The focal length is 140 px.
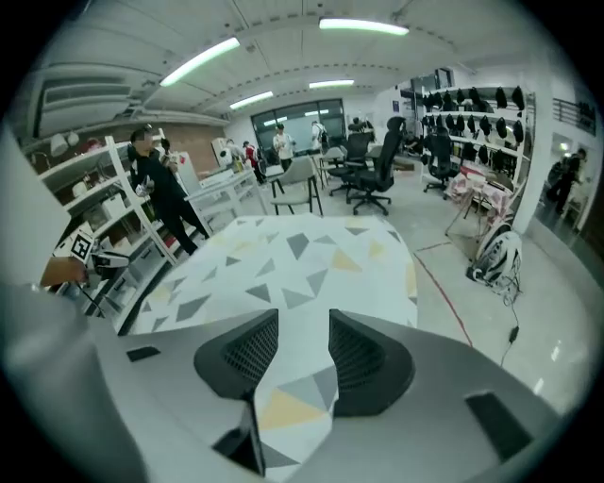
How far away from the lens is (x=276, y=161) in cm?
538.6

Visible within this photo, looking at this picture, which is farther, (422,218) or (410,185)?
(410,185)

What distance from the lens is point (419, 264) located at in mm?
980

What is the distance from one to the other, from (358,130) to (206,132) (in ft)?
14.821

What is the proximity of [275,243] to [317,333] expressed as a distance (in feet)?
0.990

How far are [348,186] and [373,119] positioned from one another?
418.1 centimetres

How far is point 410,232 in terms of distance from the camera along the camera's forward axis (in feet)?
4.308

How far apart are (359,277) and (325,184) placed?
3173 millimetres

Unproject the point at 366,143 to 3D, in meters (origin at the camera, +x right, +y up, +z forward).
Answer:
(1.018, 1.476, 1.863)

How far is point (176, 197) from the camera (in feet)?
4.172

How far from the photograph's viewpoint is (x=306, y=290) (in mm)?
296

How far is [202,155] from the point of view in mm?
3307

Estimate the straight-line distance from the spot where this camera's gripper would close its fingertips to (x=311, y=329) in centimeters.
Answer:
15.9

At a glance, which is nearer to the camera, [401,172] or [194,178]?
[194,178]

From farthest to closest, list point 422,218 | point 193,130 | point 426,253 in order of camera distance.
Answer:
point 193,130
point 422,218
point 426,253

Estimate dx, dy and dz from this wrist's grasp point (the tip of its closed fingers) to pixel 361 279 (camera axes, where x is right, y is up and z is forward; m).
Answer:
(0.138, -0.035, 0.180)

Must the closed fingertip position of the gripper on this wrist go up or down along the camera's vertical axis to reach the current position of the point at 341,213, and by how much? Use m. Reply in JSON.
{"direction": "up", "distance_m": 0.398}

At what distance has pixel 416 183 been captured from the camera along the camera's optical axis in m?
2.412

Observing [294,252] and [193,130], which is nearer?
[294,252]

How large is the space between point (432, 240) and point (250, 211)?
2.788 meters

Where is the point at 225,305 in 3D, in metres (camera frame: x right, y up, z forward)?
(-0.176, -0.154, 0.291)

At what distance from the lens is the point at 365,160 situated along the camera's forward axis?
79.81 inches

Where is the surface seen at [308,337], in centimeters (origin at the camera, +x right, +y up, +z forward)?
(1.2, -16.7, 21.3)

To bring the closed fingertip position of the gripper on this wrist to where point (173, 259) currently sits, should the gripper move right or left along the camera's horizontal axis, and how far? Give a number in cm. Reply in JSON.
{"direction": "left", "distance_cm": 197.6}

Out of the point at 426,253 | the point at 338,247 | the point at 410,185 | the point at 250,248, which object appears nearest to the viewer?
the point at 338,247

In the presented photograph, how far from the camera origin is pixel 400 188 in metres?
2.301

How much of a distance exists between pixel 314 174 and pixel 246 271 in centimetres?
123.9
